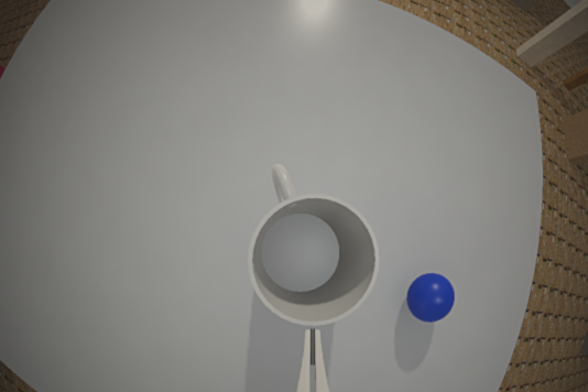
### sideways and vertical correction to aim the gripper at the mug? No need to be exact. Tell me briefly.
Just 0mm to the left and 4mm up.

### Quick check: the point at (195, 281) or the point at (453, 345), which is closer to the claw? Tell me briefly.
The answer is the point at (195, 281).

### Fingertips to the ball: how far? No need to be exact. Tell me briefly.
148mm from the fingertips.

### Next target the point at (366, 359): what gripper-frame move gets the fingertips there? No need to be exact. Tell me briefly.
Estimate: 65mm to the right, 120mm down and 91mm forward.

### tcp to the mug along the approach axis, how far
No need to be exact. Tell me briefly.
Around 123mm to go.

